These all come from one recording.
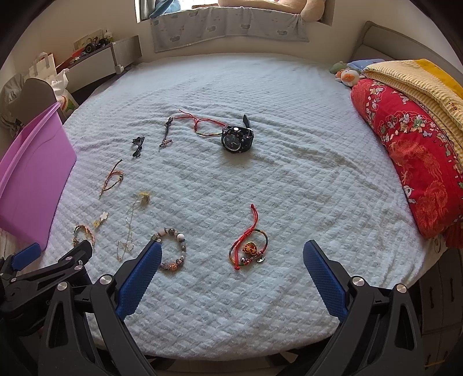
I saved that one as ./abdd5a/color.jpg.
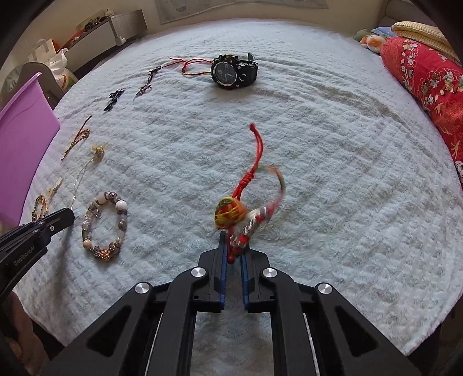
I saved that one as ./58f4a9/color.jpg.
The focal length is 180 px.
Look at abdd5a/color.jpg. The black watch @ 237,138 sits 33.8 cm from the camera.
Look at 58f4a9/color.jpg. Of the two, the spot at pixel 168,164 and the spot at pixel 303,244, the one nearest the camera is the spot at pixel 303,244.
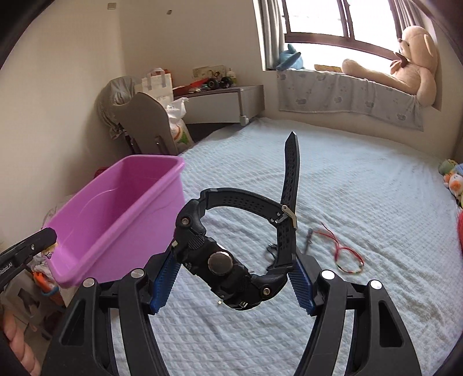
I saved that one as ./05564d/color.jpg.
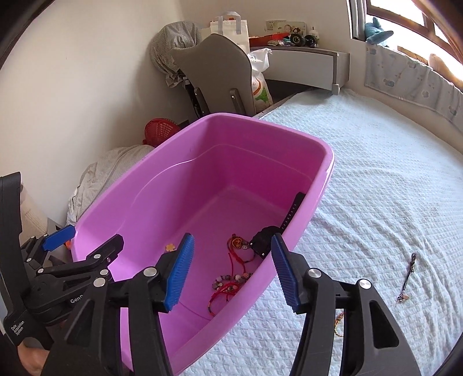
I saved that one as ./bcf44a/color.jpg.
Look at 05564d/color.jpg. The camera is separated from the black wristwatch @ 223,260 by 8.7 cm.
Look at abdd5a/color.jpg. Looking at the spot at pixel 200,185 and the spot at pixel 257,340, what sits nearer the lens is the spot at pixel 257,340.
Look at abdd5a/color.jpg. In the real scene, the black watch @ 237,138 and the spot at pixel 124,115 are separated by 42.4 cm, point to point.
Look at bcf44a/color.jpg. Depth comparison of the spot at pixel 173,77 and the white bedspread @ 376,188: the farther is the spot at pixel 173,77.
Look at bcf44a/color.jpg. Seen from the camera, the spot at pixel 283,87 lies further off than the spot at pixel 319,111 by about 21.5 cm.
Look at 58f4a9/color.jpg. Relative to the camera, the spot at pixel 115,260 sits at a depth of 12.1 cm.
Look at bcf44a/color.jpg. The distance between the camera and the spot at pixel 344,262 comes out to 27.7 cm.
